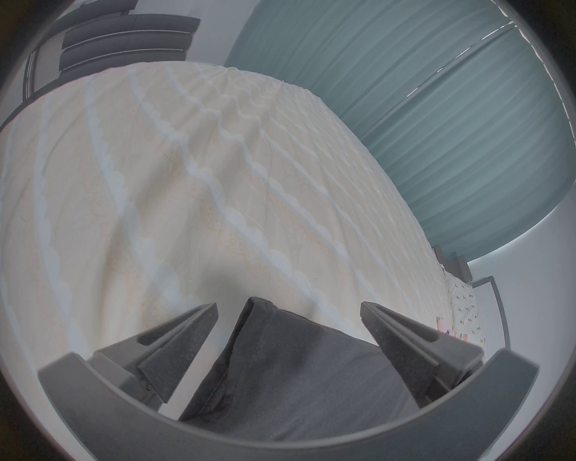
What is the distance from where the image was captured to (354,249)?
0.229 meters

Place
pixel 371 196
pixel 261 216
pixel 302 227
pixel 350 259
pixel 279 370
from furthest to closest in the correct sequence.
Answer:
pixel 371 196 > pixel 350 259 > pixel 302 227 > pixel 261 216 > pixel 279 370

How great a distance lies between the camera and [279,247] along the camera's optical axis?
0.151m

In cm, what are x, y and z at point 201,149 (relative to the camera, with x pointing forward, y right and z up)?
(14.8, -9.5, 9.0)

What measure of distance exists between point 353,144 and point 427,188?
37.12 inches

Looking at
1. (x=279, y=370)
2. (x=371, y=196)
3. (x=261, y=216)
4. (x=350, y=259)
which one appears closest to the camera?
(x=279, y=370)

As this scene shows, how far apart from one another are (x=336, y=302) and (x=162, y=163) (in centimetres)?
22.9

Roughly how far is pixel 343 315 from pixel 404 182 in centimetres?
139.3

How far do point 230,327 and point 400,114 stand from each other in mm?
1461

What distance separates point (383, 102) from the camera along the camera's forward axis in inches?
32.74

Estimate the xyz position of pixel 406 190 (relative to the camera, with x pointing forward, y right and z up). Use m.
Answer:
(1.108, 1.017, 0.342)

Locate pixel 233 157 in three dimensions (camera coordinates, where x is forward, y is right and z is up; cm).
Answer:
(16.8, -6.4, 8.7)

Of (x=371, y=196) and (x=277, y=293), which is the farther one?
(x=371, y=196)

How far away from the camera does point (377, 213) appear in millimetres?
374

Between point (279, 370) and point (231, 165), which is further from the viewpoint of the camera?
point (231, 165)

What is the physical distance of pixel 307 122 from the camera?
1.302ft

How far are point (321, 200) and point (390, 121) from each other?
1.244 meters

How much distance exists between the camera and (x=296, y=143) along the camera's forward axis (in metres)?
0.282

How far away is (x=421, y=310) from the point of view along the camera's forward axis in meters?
0.324

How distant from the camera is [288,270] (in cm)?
14.5

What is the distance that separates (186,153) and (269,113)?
0.785 feet

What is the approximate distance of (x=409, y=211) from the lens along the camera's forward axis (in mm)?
791
